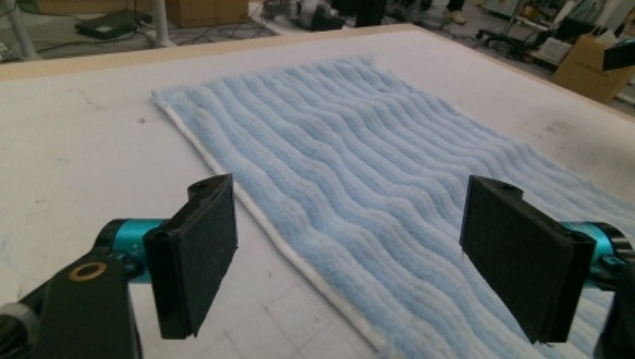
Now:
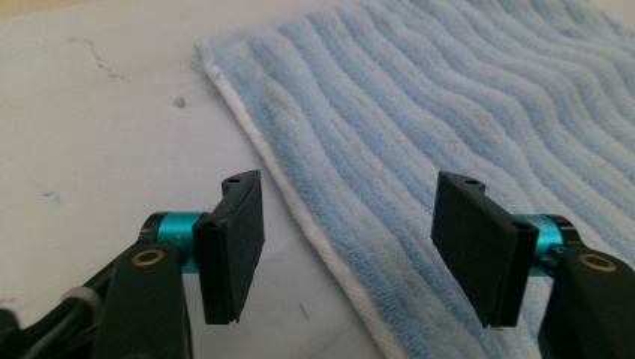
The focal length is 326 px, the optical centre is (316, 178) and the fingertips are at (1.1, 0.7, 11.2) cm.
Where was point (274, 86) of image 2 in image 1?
[200, 110]
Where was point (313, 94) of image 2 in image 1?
[224, 115]
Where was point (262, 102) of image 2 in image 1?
[193, 118]
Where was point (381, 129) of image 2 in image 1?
[261, 129]
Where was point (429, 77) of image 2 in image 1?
[294, 108]
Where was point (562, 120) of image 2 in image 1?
[368, 126]
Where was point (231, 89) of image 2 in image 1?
[174, 112]
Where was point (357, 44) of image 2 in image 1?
[252, 93]
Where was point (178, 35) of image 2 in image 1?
[141, 88]
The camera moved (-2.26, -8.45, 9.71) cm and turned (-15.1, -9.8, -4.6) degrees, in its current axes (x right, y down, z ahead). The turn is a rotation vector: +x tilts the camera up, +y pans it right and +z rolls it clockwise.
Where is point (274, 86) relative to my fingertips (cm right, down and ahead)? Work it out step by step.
Match in image 1: (200, 110)
Lens distortion: small
Corrected for the turn = (200, 110) rotated by (15.1, 9.8, 4.6) degrees = (261, 11)
Disparity in y = 11 - 86 = -75 px
Pixels from centre = 11 - 178 = -167 px
Depth = (focal length * move down - pixels from centre * move ahead) / disparity = (326 * (-8.45) - (-167) * 9.71) / (-75) = (-2754.7 - (-1621.57)) / (-75) = -1133.13 / (-75) = 15.1 cm
Right of the camera = (x - centre x) * depth / focal length = (274 - 316) * 15.1 / 326 = -1.9 cm
Down from the camera = (y - centre y) * depth / focal length = (86 - 178) * 15.1 / 326 = -4.3 cm
From the fingertips = (right, down, depth) - fingertips = (-1.9, -4.3, 15.1) - (1.1, 0.7, 11.2) = (-3.0, -5.0, 3.9) cm
If I closed now, would that point be between the fingertips? no
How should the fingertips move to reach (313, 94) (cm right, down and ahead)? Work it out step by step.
Match in image 1: (224, 115)
Lens distortion: small
Corrected for the turn = (224, 115) rotated by (15.1, 9.8, 4.6) degrees = (286, 17)
Disparity in y = 17 - 94 = -77 px
Pixels from centre = 17 - 178 = -161 px
Depth = (focal length * move down - pixels from centre * move ahead) / disparity = (326 * (-8.45) - (-161) * 9.71) / (-77) = (-2754.7 - (-1563.31)) / (-77) = -1191.39 / (-77) = 15.5 cm
Right of the camera = (x - centre x) * depth / focal length = (313 - 316) * 15.5 / 326 = -0.1 cm
Down from the camera = (y - centre y) * depth / focal length = (94 - 178) * 15.5 / 326 = -4.0 cm
From the fingertips = (right, down, depth) - fingertips = (-0.1, -4.0, 15.5) - (1.1, 0.7, 11.2) = (-1.2, -4.7, 4.3) cm
If I closed now, would that point be between the fingertips? no
